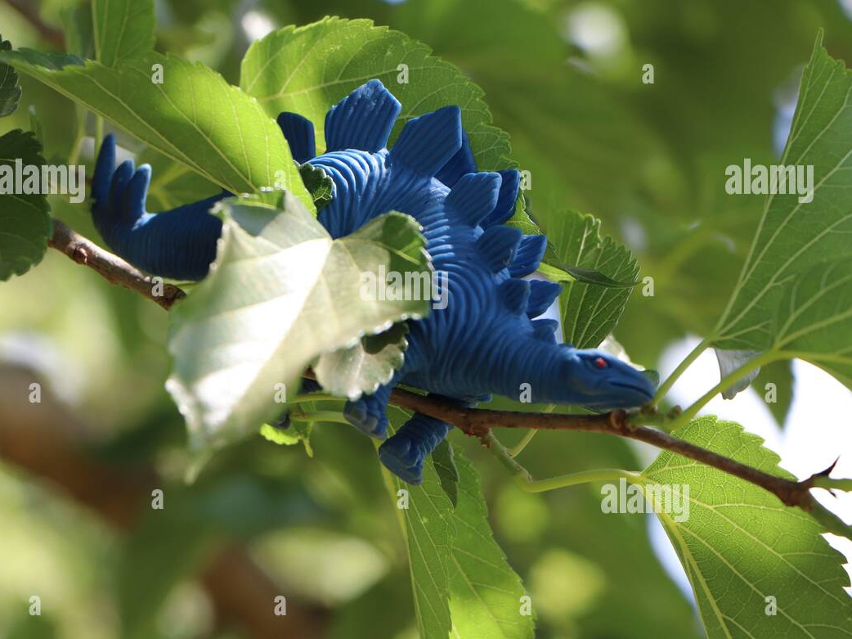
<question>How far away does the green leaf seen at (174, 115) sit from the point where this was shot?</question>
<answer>The distance between the lens and the green leaf seen at (174, 115) is 42.1 cm.</answer>
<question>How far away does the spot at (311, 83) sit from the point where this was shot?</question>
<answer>The distance between the lens and the spot at (311, 83) is 49.0 cm.</answer>
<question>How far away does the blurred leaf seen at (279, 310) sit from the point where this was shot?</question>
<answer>The distance between the lens and the blurred leaf seen at (279, 310) is 35.9 cm.</answer>
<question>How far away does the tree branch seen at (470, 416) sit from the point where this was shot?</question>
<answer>The distance between the lens and the tree branch seen at (470, 416) is 42.0 cm.</answer>
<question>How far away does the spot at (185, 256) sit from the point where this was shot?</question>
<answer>The distance between the lens and the spot at (185, 256) is 44.3 cm.</answer>
